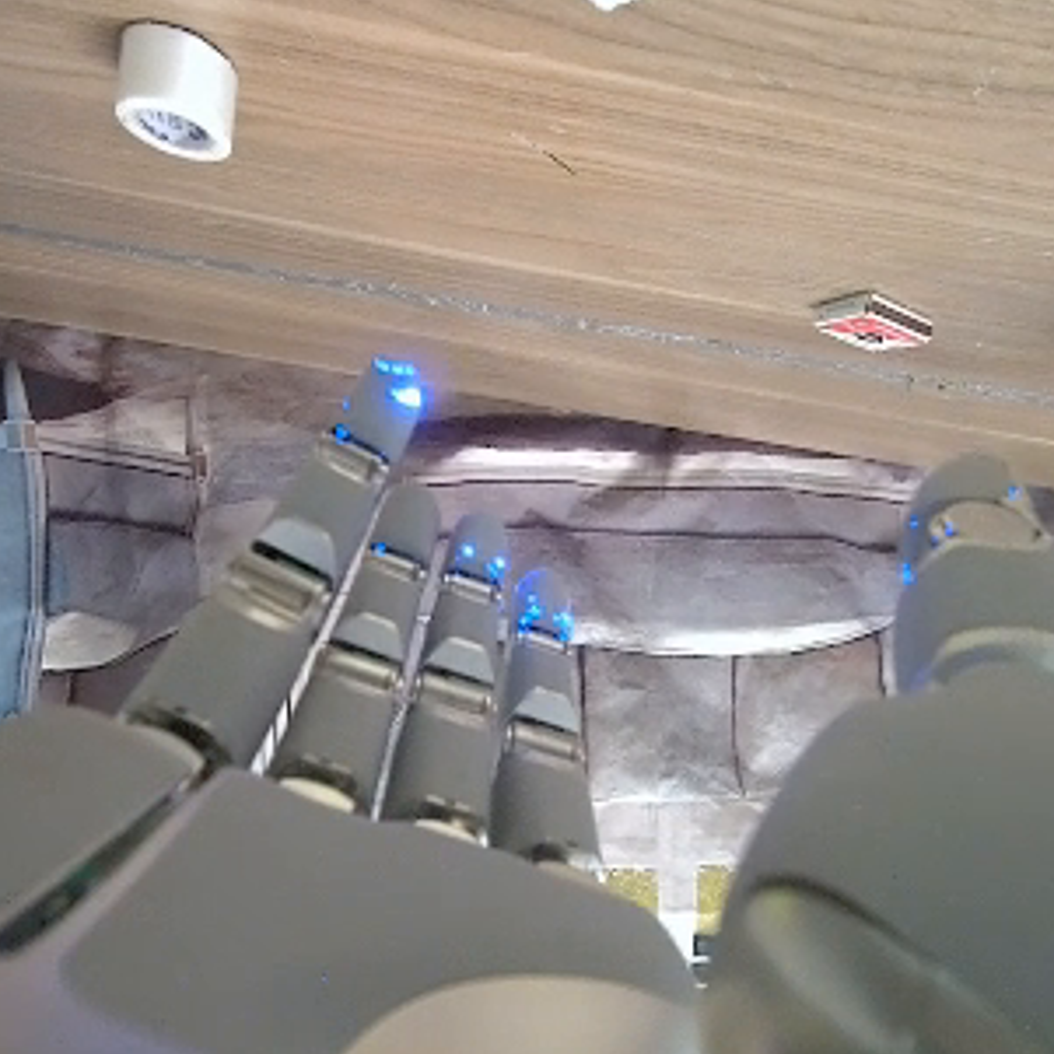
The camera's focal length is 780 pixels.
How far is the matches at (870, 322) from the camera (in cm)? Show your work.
Actual size: about 6.1 cm
Endpoints: (817, 322), (929, 322)
Apparent size = 929 - 817 = 112 px
Distance from the camera = focal length * actual size / apparent size = 780 * 6.1 / 112 = 42.5 cm
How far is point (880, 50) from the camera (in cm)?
24.1
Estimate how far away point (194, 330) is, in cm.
68.2
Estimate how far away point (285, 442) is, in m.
0.740
